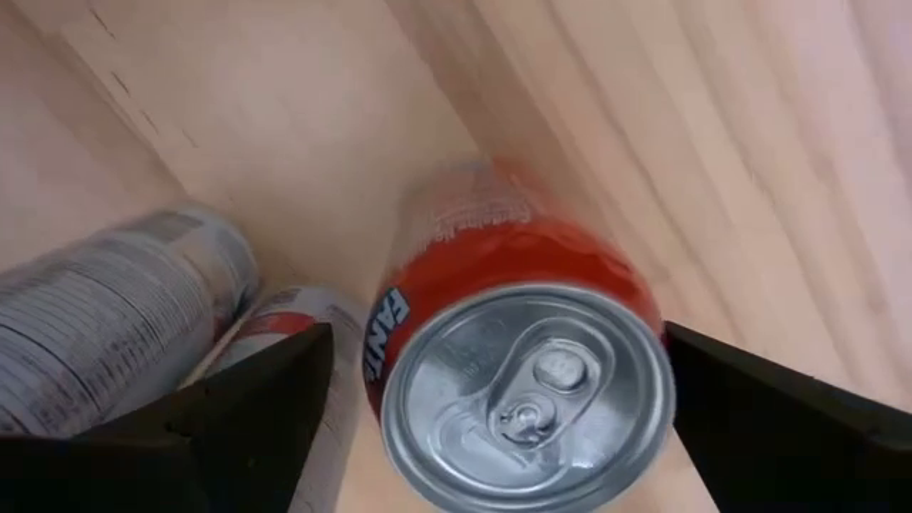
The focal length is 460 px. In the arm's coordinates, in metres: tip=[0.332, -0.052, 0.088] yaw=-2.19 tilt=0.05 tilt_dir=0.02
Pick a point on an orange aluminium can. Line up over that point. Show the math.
Orange aluminium can: at (517, 369)
Where the gripper would land: (497, 335)
Gap right in the picture ~ 0.001 m
Gap up in the picture ~ 0.009 m, ignoring height (the point only appears below the landing spot because of the viewpoint)
Picture right, in the arm's axes = (cos(yaw), sin(yaw)) = (cos(-2.19), sin(-2.19)) = (-0.580, -0.814)
Picture up, in the arm's axes = (-sin(yaw), cos(yaw)) = (0.814, -0.580)
Move = gap right * picture right + gap up * picture up = 0.001 * (-0.580, -0.814) + 0.009 * (0.814, -0.580) = (0.007, -0.006) m
Goal = tip + move = (0.332, -0.052) + (0.007, -0.006) = (0.339, -0.058) m
Distance to move = sqrt(0.007**2 + (-0.006)**2) = 0.009 m
Lined up before the move (within 0.02 m)? 0.009 < 0.02, so yes
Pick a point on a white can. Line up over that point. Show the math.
White can: at (299, 307)
Where the gripper would land: (497, 335)
Gap right in the picture ~ -0.072 m
Gap up in the picture ~ -0.023 m, ignoring height (the point only appears above the landing spot because of the viewpoint)
Picture right, in the arm's axes = (cos(yaw), sin(yaw)) = (cos(-2.19), sin(-2.19)) = (-0.580, -0.814)
Picture up, in the arm's axes = (-sin(yaw), cos(yaw)) = (0.814, -0.580)
Move = gap right * picture right + gap up * picture up = -0.072 * (-0.580, -0.814) + (-0.023) * (0.814, -0.580) = (0.023, 0.072) m
Goal = tip + move = (0.332, -0.052) + (0.023, 0.072) = (0.355, 0.020) m
Distance to move = sqrt(0.023**2 + 0.072**2) = 0.076 m
Lined up before the move (within 0.02 m)? 0.076 >= 0.02, so no
